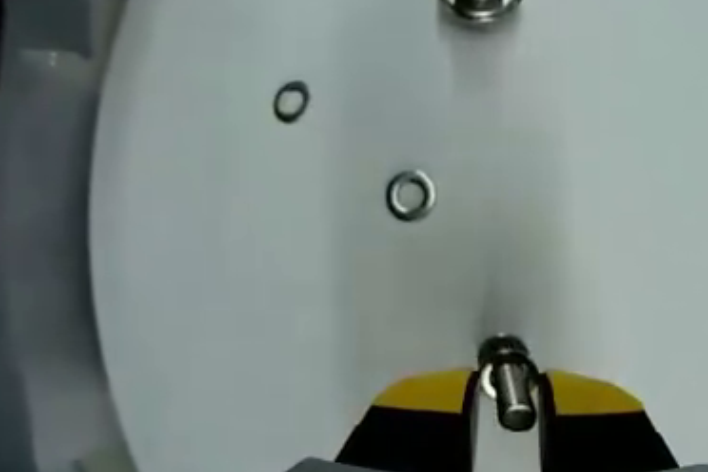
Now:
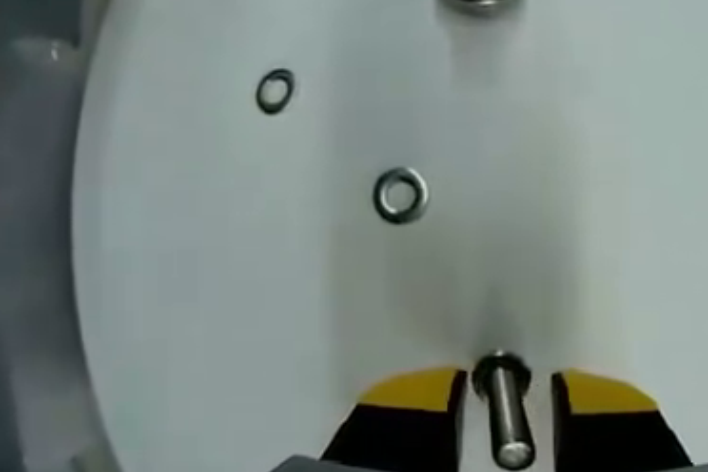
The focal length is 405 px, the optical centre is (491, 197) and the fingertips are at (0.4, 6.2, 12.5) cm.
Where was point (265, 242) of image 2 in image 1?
[282, 243]
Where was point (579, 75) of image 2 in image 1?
[570, 83]
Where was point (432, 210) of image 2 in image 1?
[439, 209]
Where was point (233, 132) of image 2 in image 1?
[249, 140]
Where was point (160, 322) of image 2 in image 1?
[176, 324]
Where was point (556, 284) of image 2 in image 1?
[551, 282]
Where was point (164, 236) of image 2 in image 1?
[181, 240]
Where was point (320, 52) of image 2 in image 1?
[329, 62]
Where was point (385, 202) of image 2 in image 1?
[396, 202]
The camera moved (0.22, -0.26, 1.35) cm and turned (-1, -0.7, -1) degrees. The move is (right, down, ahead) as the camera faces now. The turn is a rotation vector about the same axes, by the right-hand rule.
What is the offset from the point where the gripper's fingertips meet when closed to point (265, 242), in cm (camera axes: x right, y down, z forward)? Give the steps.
Same point in image 1: (282, 243)
Lens distortion: too large to triangulate
Depth: about 13.6 cm
Right of the camera: about -8.6 cm
Down from the camera: about 1.7 cm
Offset = (right, down, depth) - fingertips = (-8.6, 1.7, 13.6) - (0.4, 6.2, 12.5) = (-9.0, -4.5, 1.1) cm
Between the fingers? no
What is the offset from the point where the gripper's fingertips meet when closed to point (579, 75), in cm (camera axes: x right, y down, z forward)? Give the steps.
Same point in image 1: (570, 83)
Lens distortion: small
With the camera's turn undone = (570, 83) rotated by (1, 0.7, 1) degrees = (578, 76)
Disparity in x = 578 - 579 = -1 px, too small to triangulate
Depth: about 14.5 cm
Right of the camera: about 3.3 cm
Down from the camera: about -4.6 cm
Offset = (right, down, depth) - fingertips = (3.3, -4.6, 14.5) - (0.4, 6.2, 12.5) = (2.9, -10.8, 2.0) cm
Between the fingers? no
